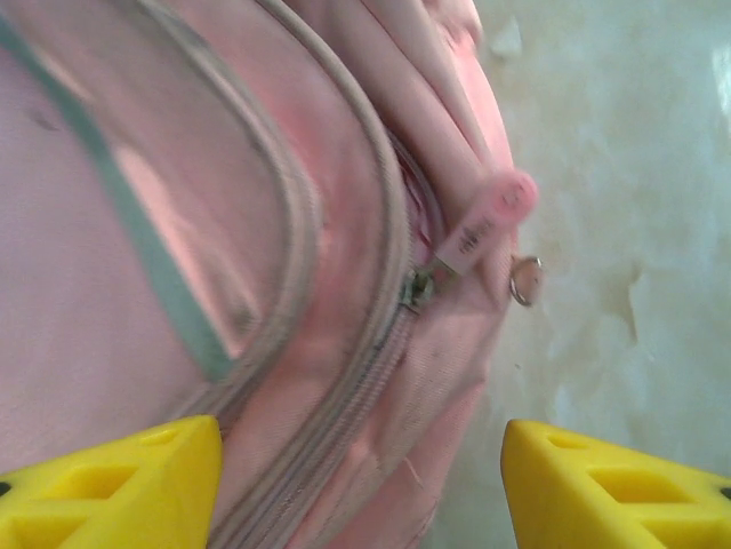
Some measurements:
camera range to the spot at pixel 127,252	13.9 cm
line length the spot at pixel 127,252 to the spot at pixel 468,501	14.4 cm
deeper object, the spot at pixel 503,286 vs the spot at pixel 559,530	the spot at pixel 503,286
the spot at pixel 295,249 depth (from camera)	12.5 cm
